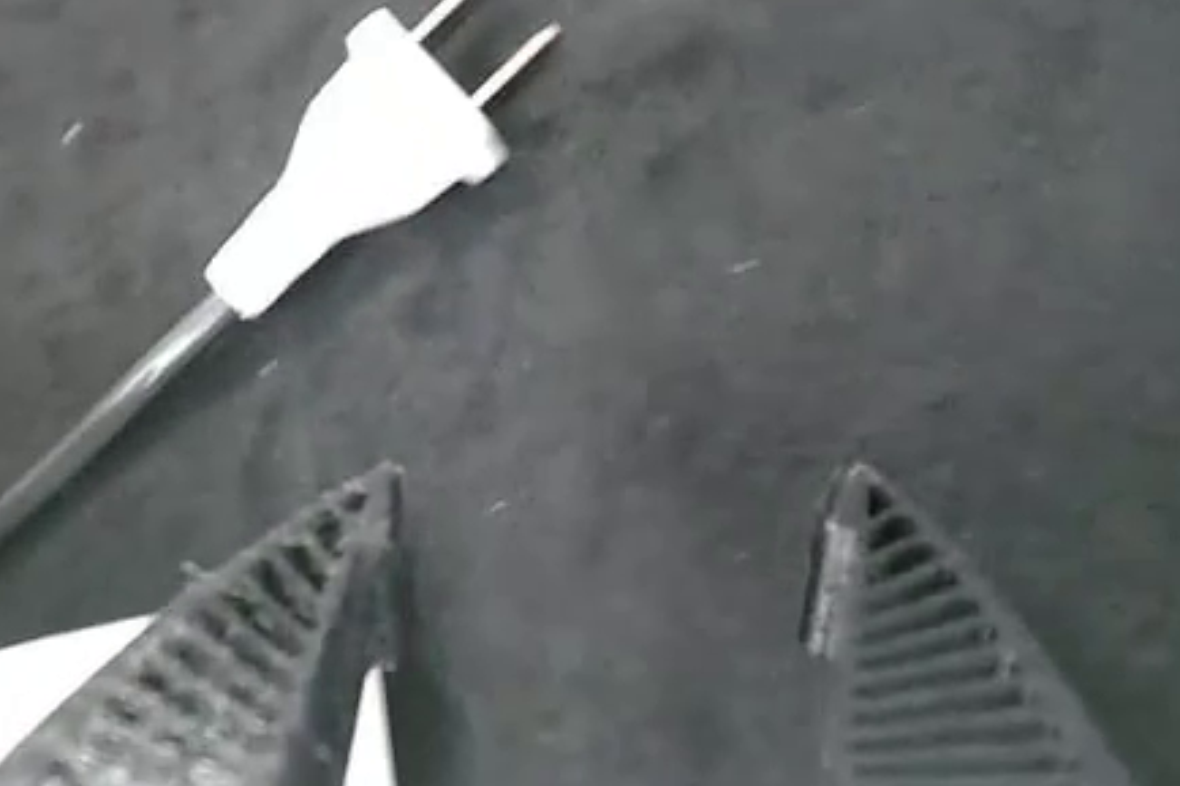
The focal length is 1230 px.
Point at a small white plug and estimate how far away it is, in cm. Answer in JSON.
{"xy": [392, 134], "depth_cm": 15.6}
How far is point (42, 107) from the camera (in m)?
0.182
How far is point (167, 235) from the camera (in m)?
0.175
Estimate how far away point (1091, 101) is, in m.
0.145
